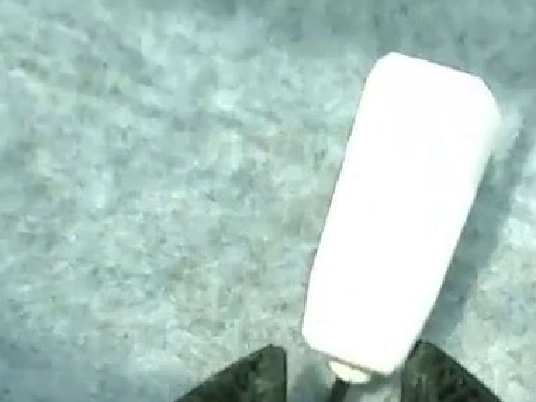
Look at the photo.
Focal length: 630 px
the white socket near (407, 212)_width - 2 centimetres
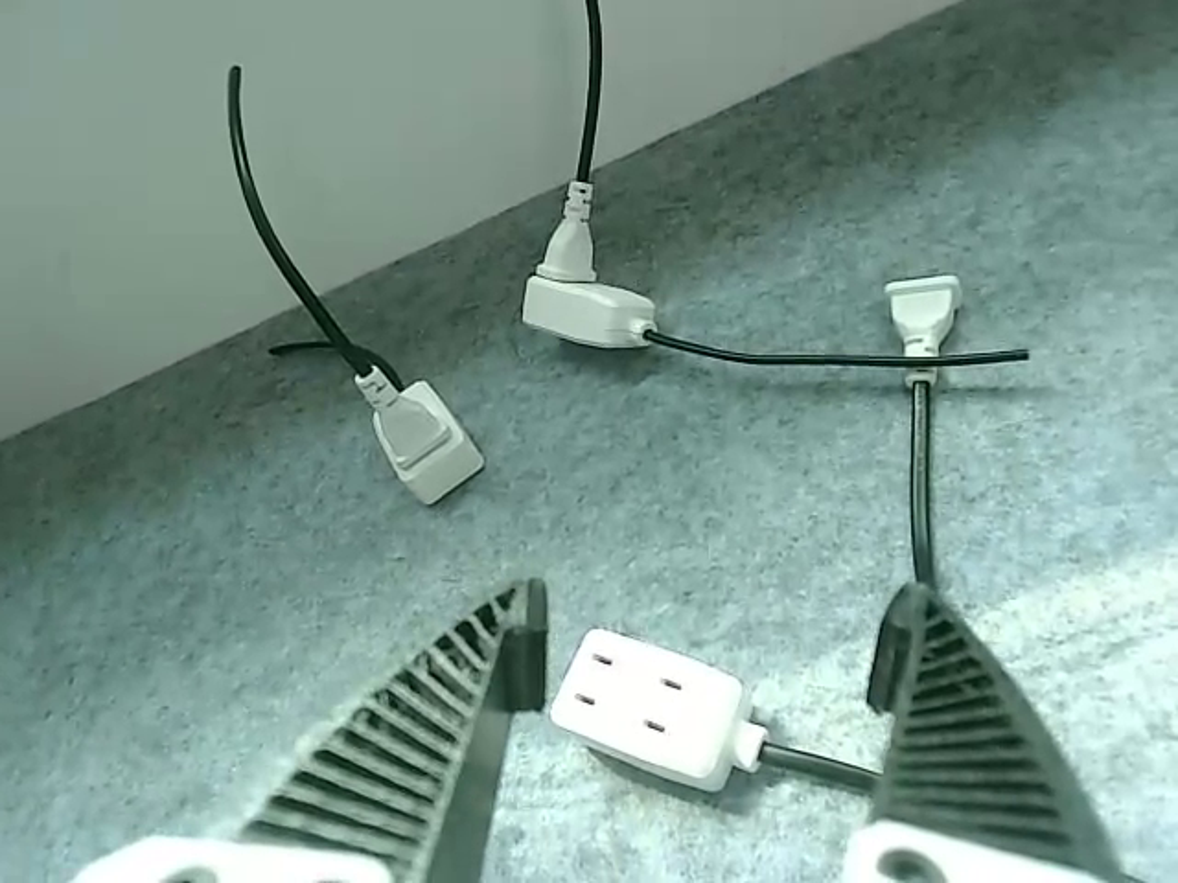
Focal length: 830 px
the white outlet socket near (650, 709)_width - 3 centimetres
